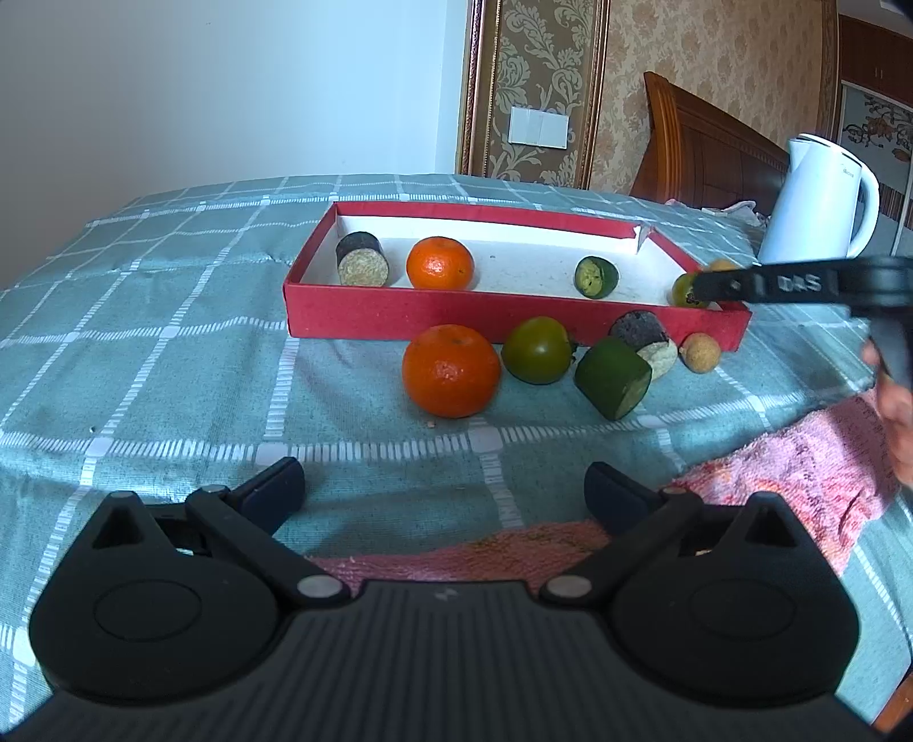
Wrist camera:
How wide is the green tomato @ [537, 351] from the gripper's point of view in m? -> 0.03 m
What's the range from the camera to the green cut fruit @ [613, 377] in m? -> 0.19 m
